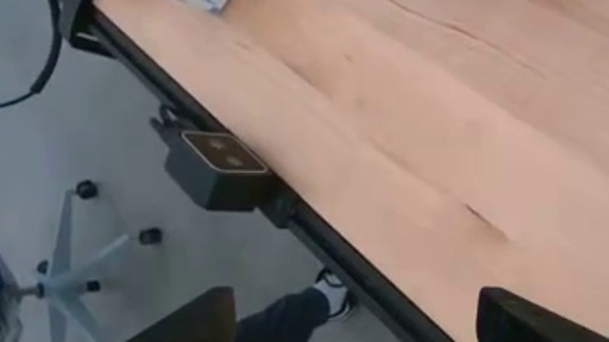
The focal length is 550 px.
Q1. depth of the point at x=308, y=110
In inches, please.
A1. 13.0

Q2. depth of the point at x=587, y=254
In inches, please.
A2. 9.1

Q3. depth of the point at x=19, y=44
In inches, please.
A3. 91.3

